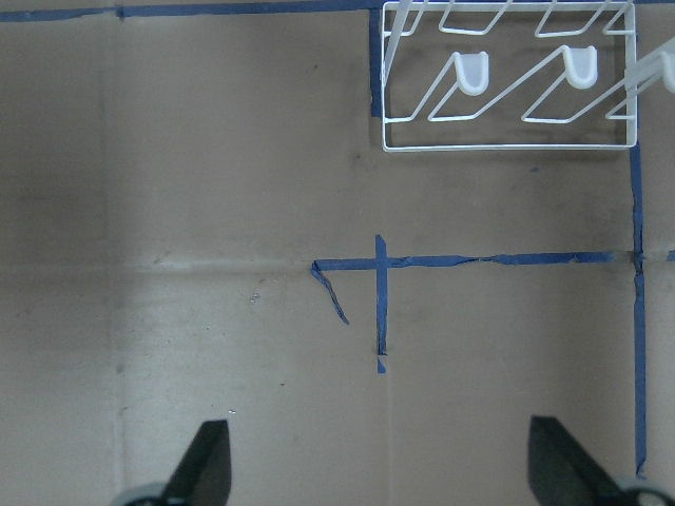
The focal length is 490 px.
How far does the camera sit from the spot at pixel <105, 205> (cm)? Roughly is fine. 45 centimeters
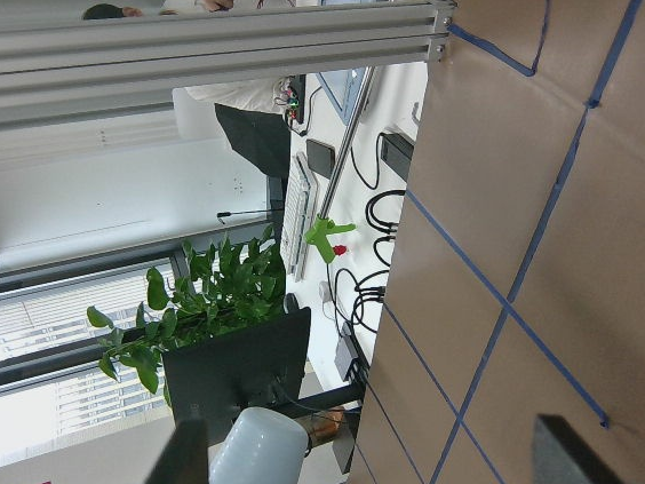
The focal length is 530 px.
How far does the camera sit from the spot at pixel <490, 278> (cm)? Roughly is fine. 63 centimeters
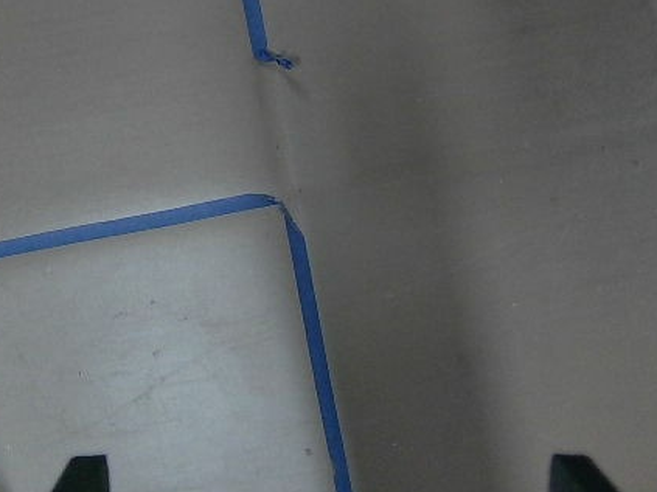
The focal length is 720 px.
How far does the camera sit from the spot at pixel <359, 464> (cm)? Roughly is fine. 47 centimeters
